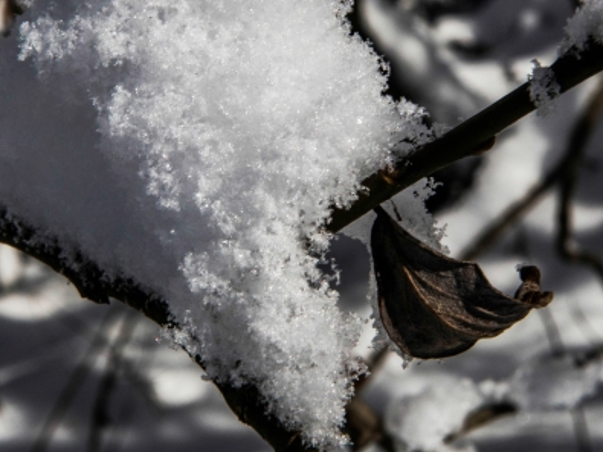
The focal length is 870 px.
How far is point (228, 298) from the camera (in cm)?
20.4
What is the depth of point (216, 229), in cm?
20.1
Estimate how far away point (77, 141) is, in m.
0.219
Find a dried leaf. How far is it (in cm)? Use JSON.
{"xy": [441, 295], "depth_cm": 20.6}
